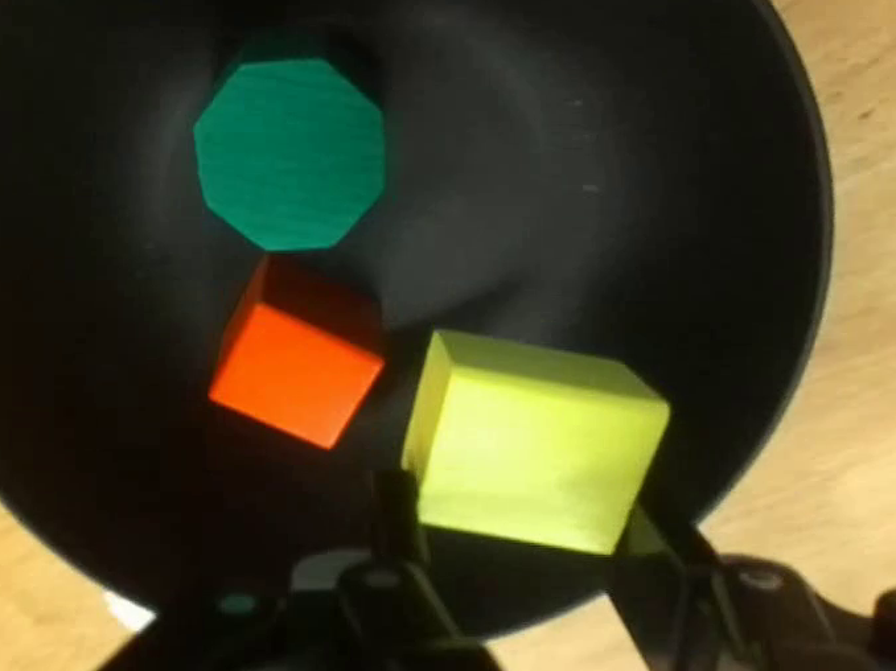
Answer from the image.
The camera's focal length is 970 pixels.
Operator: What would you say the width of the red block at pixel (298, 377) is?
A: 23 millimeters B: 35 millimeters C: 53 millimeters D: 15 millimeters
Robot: B
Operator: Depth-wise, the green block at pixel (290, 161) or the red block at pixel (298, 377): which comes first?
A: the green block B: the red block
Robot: A
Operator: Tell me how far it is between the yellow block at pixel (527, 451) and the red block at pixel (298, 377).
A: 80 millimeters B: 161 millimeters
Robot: A
